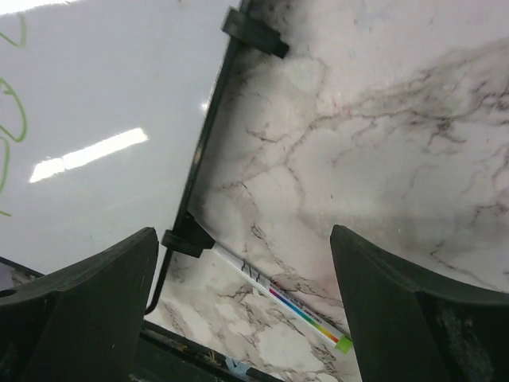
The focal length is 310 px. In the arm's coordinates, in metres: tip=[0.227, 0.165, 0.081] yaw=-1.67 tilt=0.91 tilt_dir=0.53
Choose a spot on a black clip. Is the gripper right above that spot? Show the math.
Black clip: at (241, 27)
Where the gripper would land: (312, 207)
Gap right in the image ≈ -0.027 m
Gap up in the image ≈ 0.105 m
Image right, in the arm's axes = (cos(yaw), sin(yaw)) = (cos(-1.67), sin(-1.67)) = (-0.099, -0.995)
Image up, in the arm's axes = (-sin(yaw), cos(yaw)) = (0.995, -0.099)
Move = gap right × image right + gap up × image up = -0.027 × (-0.099, -0.995) + 0.105 × (0.995, -0.099) = (0.107, 0.016) m
New position = tip + move = (0.227, 0.165) + (0.107, 0.016) = (0.334, 0.181) m
Distance to move = √(0.107² + 0.016²) = 0.108 m
Lined up (within 0.02 m)? 0.108 ≥ 0.02, so no
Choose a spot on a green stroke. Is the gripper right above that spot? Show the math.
Green stroke: at (21, 44)
Where the gripper would land: (312, 207)
Gap right in the image ≈ -0.156 m
Gap up in the image ≈ 0.105 m
Image right, in the arm's axes = (cos(yaw), sin(yaw)) = (cos(-1.67), sin(-1.67)) = (-0.099, -0.995)
Image up, in the arm's axes = (-sin(yaw), cos(yaw)) = (0.995, -0.099)
Move = gap right × image right + gap up × image up = -0.156 × (-0.099, -0.995) + 0.105 × (0.995, -0.099) = (0.120, 0.145) m
New position = tip + move = (0.227, 0.165) + (0.120, 0.145) = (0.347, 0.310) m
Distance to move = √(0.120² + 0.145²) = 0.188 m
Lined up (within 0.02 m)? 0.188 ≥ 0.02, so no
